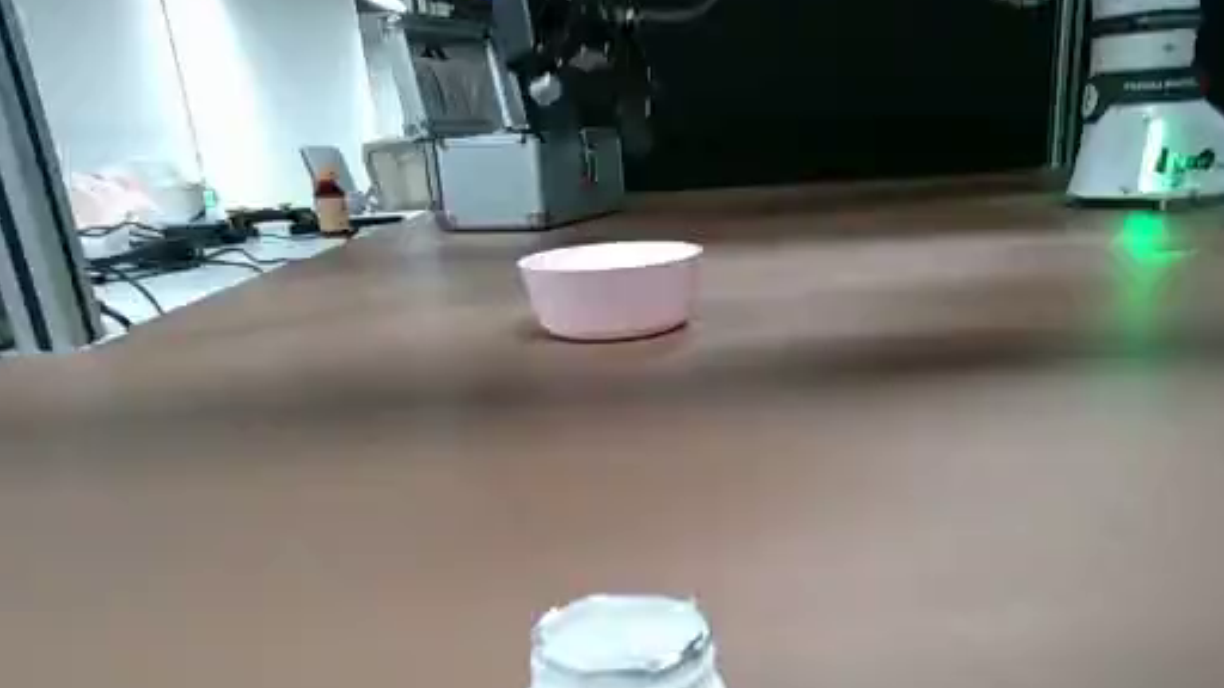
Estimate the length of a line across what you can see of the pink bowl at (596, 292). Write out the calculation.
Real size ≈ 10.5 cm
Edge pixels: (527, 291), (694, 291)
Apparent size = 694 − 527 = 167 px
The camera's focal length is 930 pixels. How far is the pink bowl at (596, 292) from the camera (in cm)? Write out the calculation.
Distance from the camera = focal length × real size ÷ apparent size = 930 × 10.5 ÷ 167 = 58.5 cm
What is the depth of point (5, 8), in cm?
56.2
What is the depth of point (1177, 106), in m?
1.04
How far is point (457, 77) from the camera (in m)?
1.32
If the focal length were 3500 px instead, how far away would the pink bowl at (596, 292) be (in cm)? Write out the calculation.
Distance from the camera = focal length × real size ÷ apparent size = 3500 × 10.5 ÷ 167 = 220.1 cm
